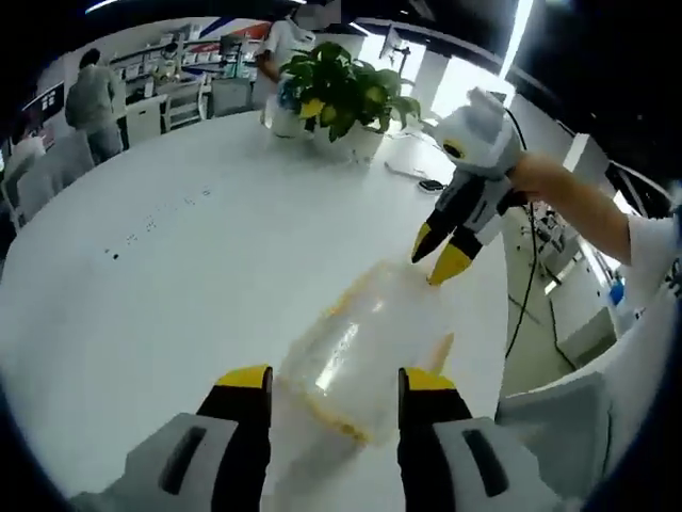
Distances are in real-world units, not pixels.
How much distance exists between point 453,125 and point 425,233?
0.409 feet

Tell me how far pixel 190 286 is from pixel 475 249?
0.329 meters

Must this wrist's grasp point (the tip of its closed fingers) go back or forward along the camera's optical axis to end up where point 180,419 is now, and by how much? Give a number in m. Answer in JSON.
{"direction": "back", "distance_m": 0.077}

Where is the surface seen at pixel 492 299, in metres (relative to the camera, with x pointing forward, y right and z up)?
(0.356, 0.297, -0.069)

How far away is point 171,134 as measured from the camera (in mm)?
595

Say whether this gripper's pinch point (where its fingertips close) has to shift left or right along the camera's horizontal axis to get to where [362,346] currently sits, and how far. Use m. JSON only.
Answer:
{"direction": "right", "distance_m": 0.031}

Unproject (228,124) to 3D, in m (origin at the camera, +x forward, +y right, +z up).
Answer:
(0.715, -0.451, 0.569)

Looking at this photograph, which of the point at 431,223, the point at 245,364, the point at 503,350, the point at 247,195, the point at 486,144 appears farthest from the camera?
the point at 247,195

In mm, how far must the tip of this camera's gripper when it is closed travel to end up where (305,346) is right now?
123

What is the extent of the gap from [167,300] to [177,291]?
0.018 m

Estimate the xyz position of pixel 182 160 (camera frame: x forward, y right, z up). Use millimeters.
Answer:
(458, -424, 279)

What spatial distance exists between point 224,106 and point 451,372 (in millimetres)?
2950

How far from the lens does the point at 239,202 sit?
378 millimetres

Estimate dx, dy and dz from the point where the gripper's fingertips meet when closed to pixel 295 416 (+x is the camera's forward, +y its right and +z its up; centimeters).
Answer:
(5.7, -3.9, -9.9)

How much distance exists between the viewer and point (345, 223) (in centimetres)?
39.8

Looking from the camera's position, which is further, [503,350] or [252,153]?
[252,153]

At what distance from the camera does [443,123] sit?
16.4 cm

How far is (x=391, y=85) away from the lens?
407mm

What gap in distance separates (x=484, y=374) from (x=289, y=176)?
1.745ft

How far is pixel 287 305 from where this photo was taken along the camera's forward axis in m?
0.265

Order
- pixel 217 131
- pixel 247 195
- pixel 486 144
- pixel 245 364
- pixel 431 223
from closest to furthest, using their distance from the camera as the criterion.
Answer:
pixel 486 144, pixel 245 364, pixel 431 223, pixel 247 195, pixel 217 131

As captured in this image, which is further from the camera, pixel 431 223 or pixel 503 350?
pixel 503 350

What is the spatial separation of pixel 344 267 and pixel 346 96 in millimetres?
403

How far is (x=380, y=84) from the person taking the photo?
1.291 ft

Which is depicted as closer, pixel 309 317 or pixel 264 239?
pixel 309 317

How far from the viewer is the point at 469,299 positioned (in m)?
0.343

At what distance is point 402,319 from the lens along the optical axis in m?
0.285
